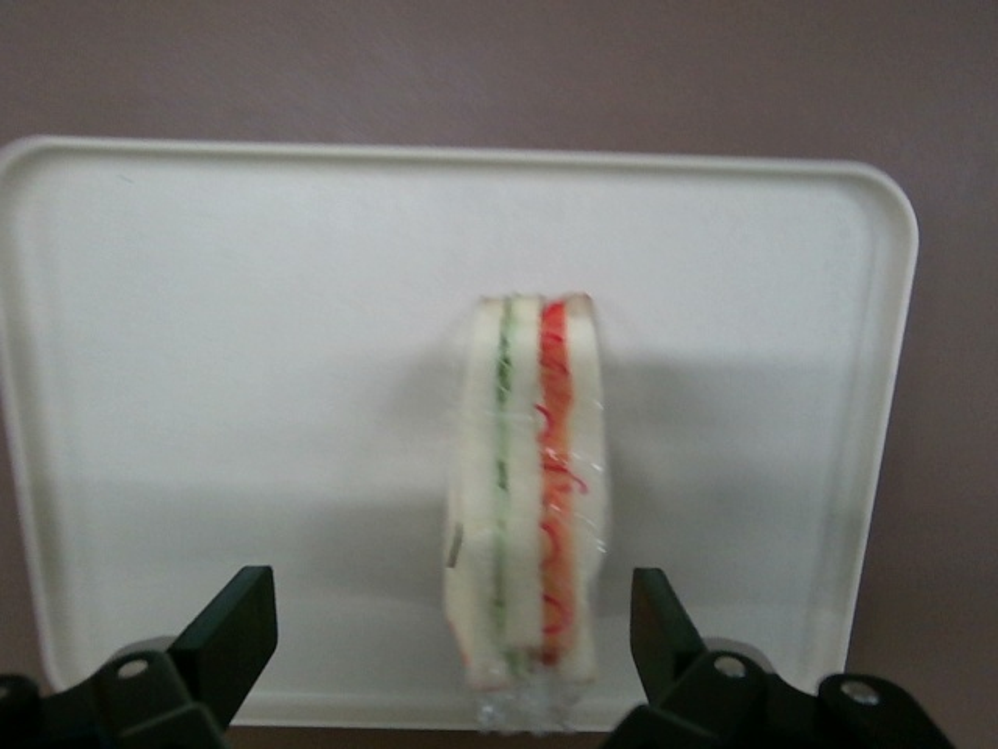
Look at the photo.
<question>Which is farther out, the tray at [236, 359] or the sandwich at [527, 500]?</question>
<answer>the tray</answer>
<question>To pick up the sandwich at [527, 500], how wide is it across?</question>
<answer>It measures about 5.6 cm.</answer>
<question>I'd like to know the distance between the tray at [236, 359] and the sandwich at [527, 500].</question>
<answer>Around 14.5 cm.</answer>
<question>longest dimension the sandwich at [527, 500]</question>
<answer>Somewhere around 14.5 cm.</answer>
